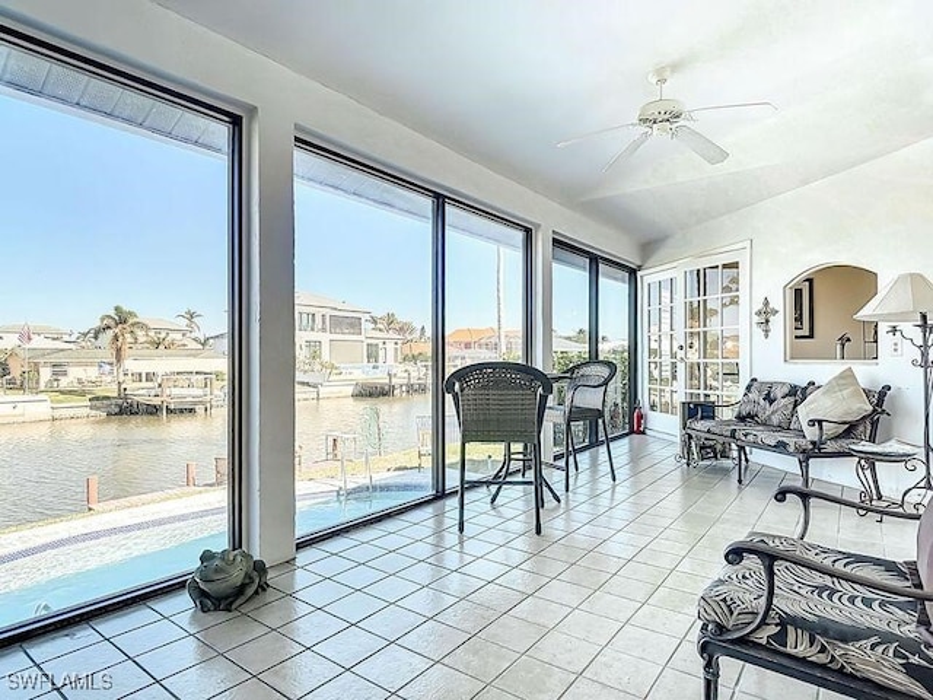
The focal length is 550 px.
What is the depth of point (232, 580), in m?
2.369
